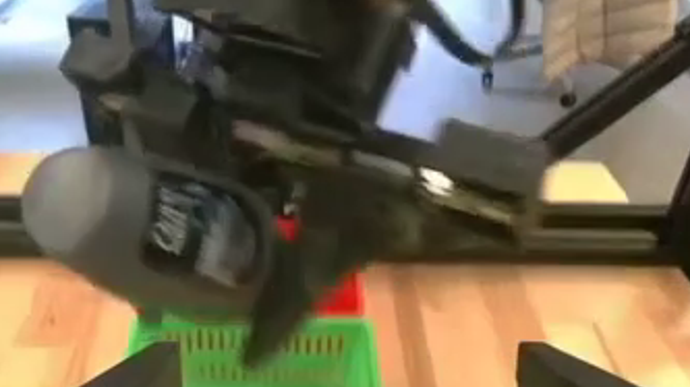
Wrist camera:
Prompt: The surface at <181, 342> is how far from the camera? In centimeters, please. Roughly is fine. Leave out the unit.
Response: 42

Prompt: For this image, determine the depth of the surface at <274, 361>. In centimeters, please. Roughly is fine. Leave out the unit.
Response: 44

Prompt: The surface at <450, 108> closer than the surface at <512, 356>? (yes/no)
Response: No

Prompt: Find the distance between the surface at <429, 359> and the camera. In centimeters, please. Roughly is fine. Leave out the unit.
Response: 48

Prompt: Find the depth of the surface at <139, 363>. In centimeters, please. Roughly is fine. Leave out the unit.
Response: 9

Prompt: Roughly how far is the surface at <512, 356> from the surface at <429, 359> in the actual scene? In centimeters, please. Roughly is fine. Leave out the unit.
Response: 6

